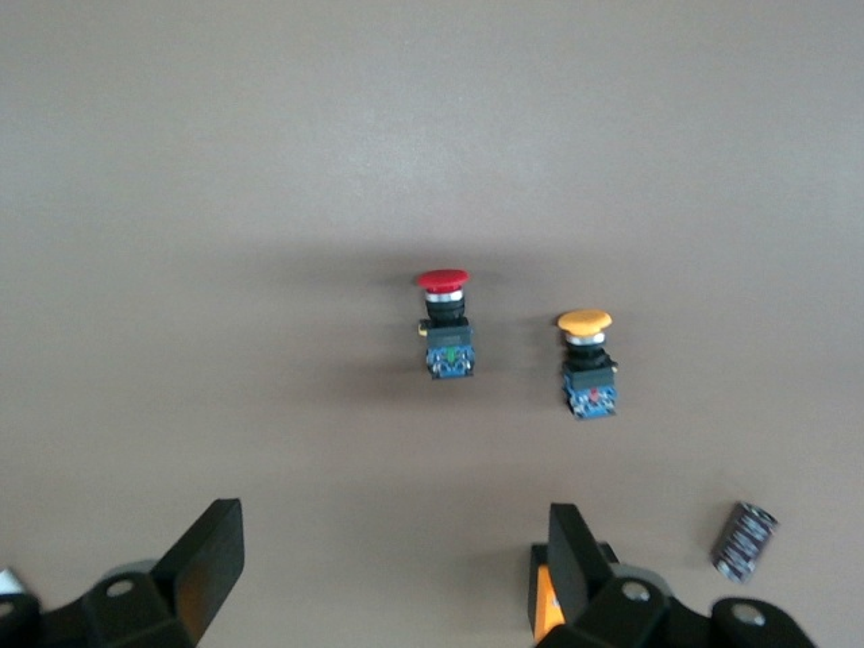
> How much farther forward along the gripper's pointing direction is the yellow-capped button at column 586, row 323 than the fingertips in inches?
About 9.0 in
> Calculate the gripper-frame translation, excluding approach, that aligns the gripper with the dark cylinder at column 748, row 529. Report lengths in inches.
Right by 10.9 in, down by 5.7 in
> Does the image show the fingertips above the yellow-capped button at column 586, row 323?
No
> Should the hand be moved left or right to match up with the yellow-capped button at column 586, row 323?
Right
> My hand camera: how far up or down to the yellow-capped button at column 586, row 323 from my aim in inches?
Up by 1.4 in
